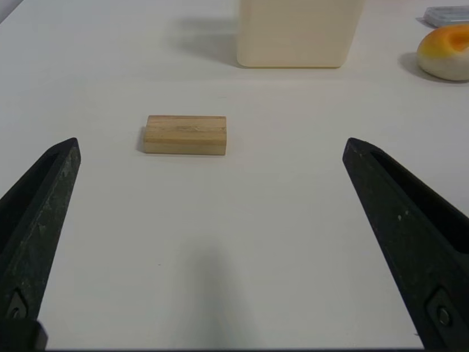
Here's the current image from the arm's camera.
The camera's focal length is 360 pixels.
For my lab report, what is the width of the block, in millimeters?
31mm
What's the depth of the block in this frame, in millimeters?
274mm
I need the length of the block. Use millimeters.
62mm
